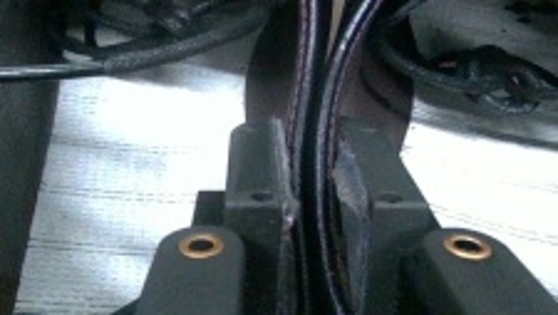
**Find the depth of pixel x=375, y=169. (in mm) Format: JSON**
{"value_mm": 88}

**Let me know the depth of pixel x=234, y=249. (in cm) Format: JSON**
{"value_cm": 7.1}

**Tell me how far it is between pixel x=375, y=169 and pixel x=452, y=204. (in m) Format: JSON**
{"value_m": 0.126}

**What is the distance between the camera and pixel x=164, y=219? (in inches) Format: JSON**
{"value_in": 7.7}

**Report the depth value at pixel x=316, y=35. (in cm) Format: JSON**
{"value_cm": 11.5}

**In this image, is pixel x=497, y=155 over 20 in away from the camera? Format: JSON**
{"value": false}

